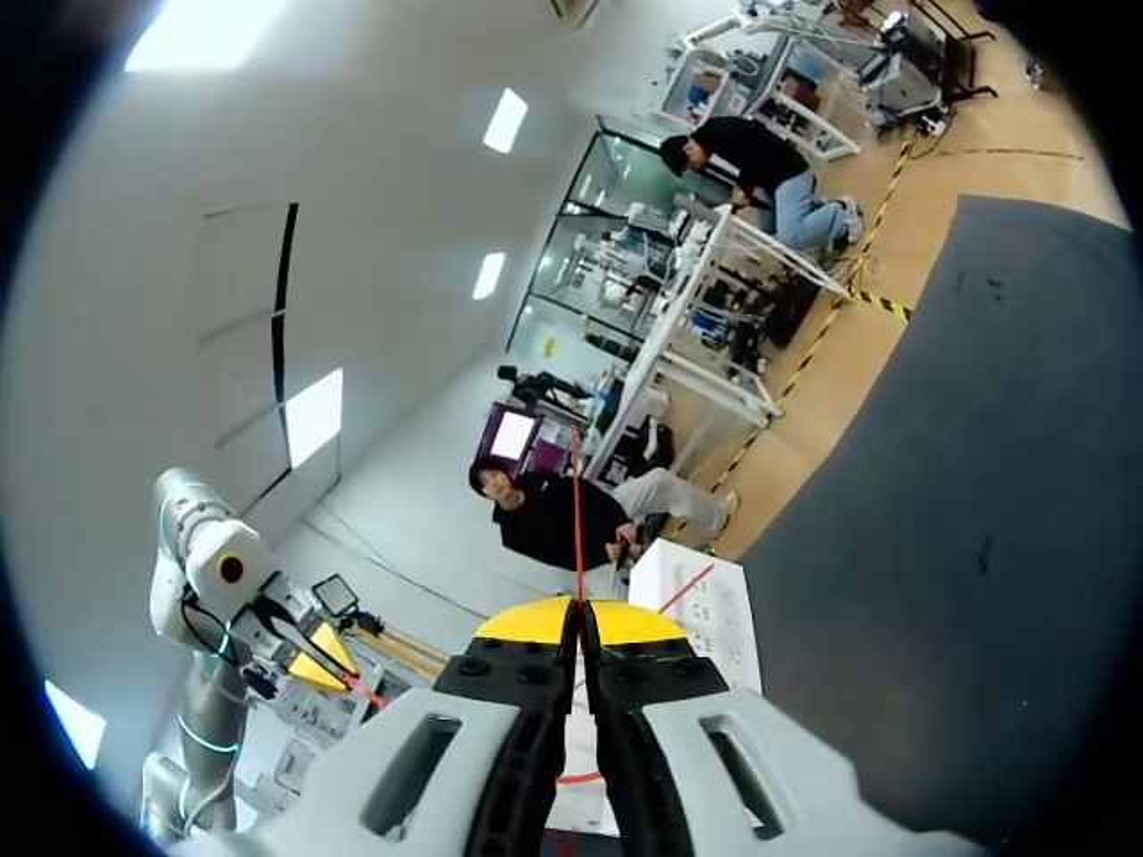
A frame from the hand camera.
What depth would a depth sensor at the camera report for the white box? Around 291 millimetres.
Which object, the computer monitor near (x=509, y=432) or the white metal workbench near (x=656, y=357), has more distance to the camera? The computer monitor.
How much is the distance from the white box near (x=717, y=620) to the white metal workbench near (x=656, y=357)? Around 1528 millimetres.
